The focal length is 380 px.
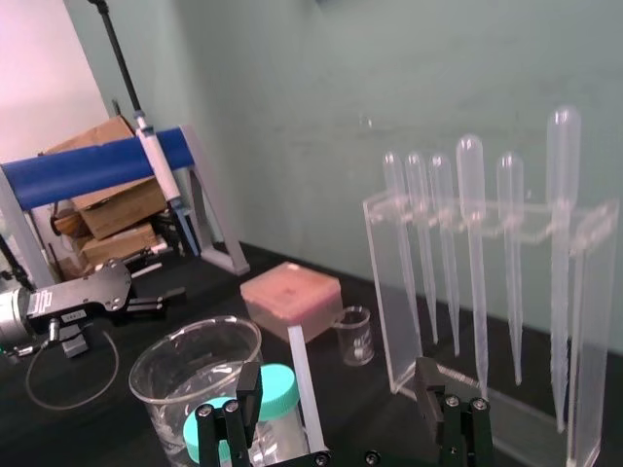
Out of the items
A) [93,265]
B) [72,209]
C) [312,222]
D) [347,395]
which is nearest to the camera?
[347,395]

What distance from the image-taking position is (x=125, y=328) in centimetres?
58.4

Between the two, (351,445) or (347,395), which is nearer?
(351,445)

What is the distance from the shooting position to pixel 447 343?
16.00 inches

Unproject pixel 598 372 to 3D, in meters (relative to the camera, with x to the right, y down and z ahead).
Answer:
(0.176, 0.083, 0.236)

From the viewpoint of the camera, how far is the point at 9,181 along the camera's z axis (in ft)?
1.662

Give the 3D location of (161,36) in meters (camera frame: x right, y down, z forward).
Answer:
(-0.570, -0.752, 1.404)

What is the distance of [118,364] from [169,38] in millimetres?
1276

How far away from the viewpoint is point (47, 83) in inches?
86.35

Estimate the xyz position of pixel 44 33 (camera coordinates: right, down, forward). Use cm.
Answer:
(-153.8, -117.2, 215.8)

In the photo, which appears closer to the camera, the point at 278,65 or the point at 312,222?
the point at 278,65

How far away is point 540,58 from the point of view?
1.755 ft

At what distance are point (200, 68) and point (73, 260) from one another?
1578mm

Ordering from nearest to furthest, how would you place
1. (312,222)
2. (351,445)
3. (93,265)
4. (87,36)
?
(351,445) → (312,222) → (93,265) → (87,36)

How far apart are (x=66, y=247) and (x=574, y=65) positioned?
8.341 ft

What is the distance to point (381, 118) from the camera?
0.791 m

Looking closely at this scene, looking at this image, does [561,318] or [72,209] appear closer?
[561,318]

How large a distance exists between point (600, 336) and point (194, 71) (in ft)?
4.575

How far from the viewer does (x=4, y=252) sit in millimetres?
976

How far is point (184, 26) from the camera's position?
1.251m

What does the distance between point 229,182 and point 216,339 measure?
3.928 ft

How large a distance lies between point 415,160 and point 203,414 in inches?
7.89

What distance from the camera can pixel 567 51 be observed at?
50.9cm
